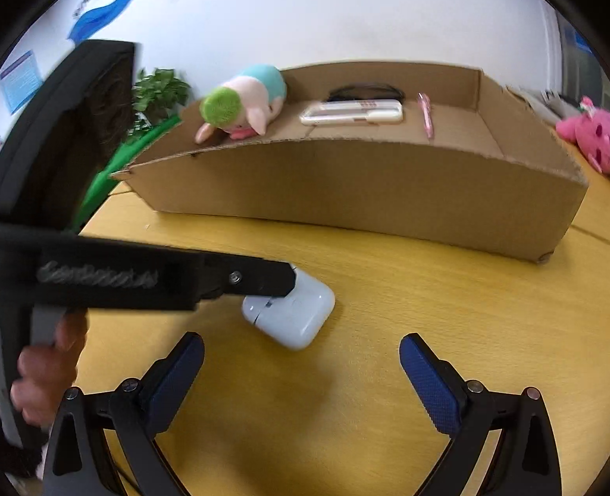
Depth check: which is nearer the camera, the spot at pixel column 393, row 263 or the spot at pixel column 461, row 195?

The spot at pixel column 461, row 195

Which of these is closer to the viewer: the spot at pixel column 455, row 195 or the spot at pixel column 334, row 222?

The spot at pixel column 455, row 195

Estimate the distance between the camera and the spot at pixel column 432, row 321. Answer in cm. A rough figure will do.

12 centimeters

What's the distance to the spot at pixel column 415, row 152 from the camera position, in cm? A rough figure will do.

10 centimeters

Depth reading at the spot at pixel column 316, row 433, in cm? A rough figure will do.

10 centimeters

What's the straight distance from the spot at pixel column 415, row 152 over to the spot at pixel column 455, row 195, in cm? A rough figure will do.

4 centimeters

